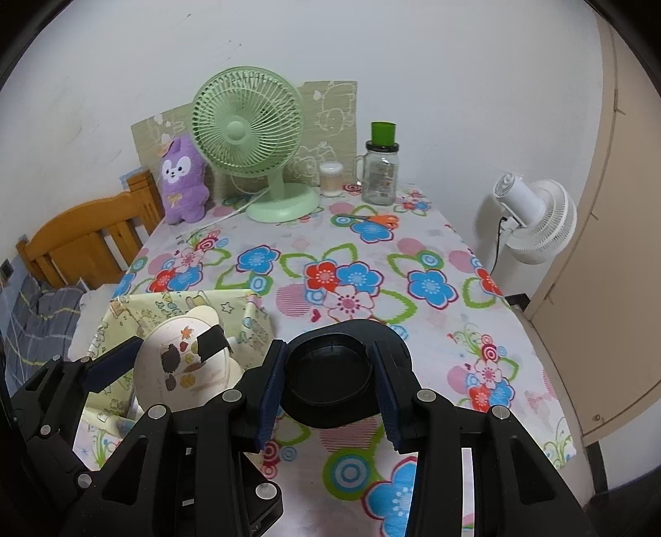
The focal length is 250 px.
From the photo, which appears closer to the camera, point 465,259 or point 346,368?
point 346,368

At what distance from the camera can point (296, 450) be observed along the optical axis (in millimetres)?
212

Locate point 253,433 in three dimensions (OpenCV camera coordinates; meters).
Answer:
(-0.023, 0.046, 0.066)

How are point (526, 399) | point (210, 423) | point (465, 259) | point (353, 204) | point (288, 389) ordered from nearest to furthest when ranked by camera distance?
1. point (210, 423)
2. point (288, 389)
3. point (526, 399)
4. point (465, 259)
5. point (353, 204)

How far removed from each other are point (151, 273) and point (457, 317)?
1.781 ft

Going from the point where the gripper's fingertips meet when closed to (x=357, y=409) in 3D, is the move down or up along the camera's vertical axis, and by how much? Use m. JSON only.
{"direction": "down", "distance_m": 0.023}

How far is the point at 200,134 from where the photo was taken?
35.7 cm

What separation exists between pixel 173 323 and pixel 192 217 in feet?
1.603

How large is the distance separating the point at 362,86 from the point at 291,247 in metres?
0.433

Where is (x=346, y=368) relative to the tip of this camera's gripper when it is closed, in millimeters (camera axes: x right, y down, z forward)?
(8, 5, -9)

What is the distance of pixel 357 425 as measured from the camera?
9.02 inches

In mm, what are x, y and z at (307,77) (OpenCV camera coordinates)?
(-48, -475, 445)

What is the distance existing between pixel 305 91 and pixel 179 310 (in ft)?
1.770

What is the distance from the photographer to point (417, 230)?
18.69 inches

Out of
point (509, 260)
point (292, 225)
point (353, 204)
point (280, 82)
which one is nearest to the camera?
point (280, 82)

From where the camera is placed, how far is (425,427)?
65 mm

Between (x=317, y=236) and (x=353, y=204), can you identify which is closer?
(x=317, y=236)

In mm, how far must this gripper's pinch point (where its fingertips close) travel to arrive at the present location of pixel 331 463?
156

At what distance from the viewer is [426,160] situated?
61.5cm

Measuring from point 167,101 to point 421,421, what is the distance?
74.0 centimetres

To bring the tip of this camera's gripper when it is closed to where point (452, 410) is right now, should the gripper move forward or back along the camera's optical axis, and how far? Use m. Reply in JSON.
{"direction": "back", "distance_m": 0.063}

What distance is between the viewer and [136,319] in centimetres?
25.8

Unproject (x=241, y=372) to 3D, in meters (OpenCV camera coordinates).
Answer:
(-0.047, 0.048, 0.126)

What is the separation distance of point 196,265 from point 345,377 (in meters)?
0.402

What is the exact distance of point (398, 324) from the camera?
31.8 centimetres

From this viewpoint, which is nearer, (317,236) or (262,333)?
(262,333)

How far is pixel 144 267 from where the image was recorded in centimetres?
43.4
